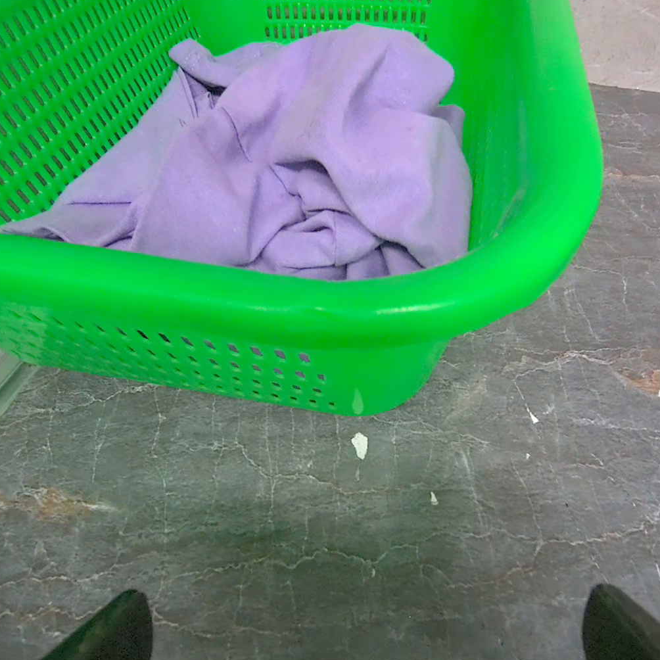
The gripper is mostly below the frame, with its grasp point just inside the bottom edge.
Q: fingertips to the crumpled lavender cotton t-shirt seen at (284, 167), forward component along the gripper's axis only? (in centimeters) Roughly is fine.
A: The crumpled lavender cotton t-shirt seen at (284, 167): 15 cm.
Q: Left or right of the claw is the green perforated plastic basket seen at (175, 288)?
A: Left, judging by the image.
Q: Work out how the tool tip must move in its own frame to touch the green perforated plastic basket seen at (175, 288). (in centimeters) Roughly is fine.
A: The fingertips will meet the green perforated plastic basket seen at (175, 288) after a gripper-frame move of 4 cm left, 6 cm up and 2 cm forward.
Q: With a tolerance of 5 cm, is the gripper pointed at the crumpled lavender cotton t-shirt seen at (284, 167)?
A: Nope
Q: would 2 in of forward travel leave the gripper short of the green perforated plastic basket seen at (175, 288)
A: Nope
